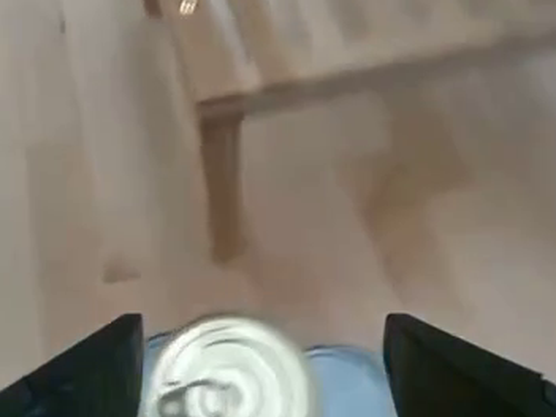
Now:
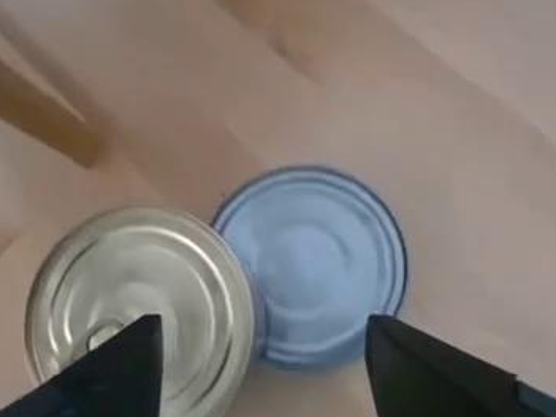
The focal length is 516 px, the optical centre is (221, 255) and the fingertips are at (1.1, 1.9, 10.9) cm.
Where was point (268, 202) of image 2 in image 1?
[338, 364]
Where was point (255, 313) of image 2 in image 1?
out of view
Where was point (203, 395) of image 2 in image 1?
out of view
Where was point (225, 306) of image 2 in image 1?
[290, 416]
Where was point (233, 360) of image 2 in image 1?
out of view
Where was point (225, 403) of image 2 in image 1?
out of view
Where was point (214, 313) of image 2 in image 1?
[279, 416]
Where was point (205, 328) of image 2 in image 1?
out of view
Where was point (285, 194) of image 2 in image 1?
[353, 366]
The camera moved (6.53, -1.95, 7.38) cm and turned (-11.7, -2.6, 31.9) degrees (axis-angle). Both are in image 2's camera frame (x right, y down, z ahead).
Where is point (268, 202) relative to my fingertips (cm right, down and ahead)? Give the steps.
In image 1: (338, 364)
Lens distortion: small
Without the rotation = (338, 364) rotated by (11.7, 2.6, -31.9) degrees = (372, 179)
Parallax in x = 372 - 268 = 104 px
Pixels from centre = 372 - 221 = 151 px
Depth = (focal length · move right - pixels from centre · move ahead) / parallax = (516 · 6.53 - 151 · 7.38) / 104 = (3369.48 - 1114.38) / 104 = 2255.1 / 104 = 21.7 cm
Right of the camera = (x - centre x) · depth / focal length = (268 - 221) · 21.7 / 516 = 2.0 cm
Down from the camera = (y - centre y) · depth / focal length = (202 - 255) · 21.7 / 516 = -2.2 cm
Offset = (right, down, depth) - fingertips = (2.0, -2.2, 21.7) - (1.1, 1.9, 10.9) = (0.9, -4.1, 10.8) cm
Between the fingers? no
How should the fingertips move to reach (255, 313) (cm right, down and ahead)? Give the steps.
In image 1: out of view, so can't triangulate
Estimated depth ≈ 17.2 cm
Right of the camera = (x - centre x) · depth / focal length = (255 - 221) · 17.2 / 516 = 1.1 cm
Down from the camera = (y - centre y) · depth / focal length = (313 - 255) · 17.2 / 516 = 1.9 cm
Offset = (right, down, depth) - fingertips = (1.1, 1.9, 17.2) - (1.1, 1.9, 10.9) = (0.0, 0.0, 6.3) cm
Between the fingers? no
